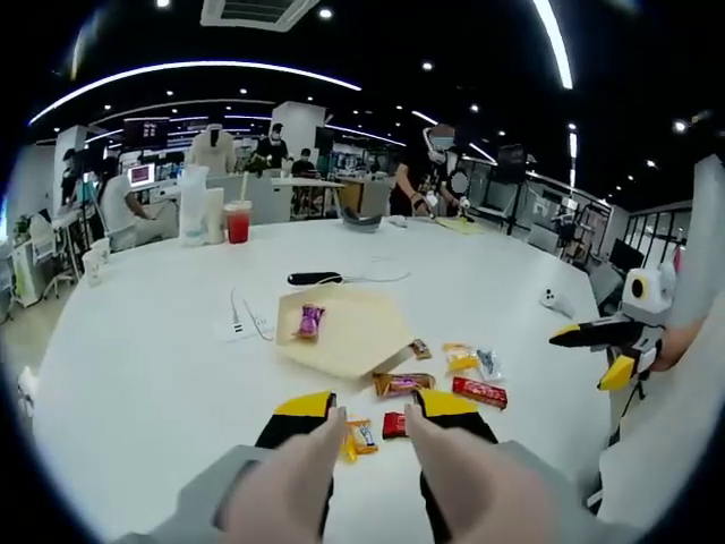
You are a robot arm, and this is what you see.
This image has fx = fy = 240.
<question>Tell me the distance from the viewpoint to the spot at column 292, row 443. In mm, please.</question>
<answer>63 mm</answer>
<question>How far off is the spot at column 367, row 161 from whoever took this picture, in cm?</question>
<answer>564.5 cm</answer>
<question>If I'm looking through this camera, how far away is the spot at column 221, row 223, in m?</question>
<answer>0.615 m</answer>
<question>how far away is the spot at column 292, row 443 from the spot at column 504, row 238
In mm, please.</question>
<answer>1759 mm</answer>
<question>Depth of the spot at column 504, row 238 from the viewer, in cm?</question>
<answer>148.4 cm</answer>
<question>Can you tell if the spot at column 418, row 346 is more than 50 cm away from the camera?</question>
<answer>no</answer>
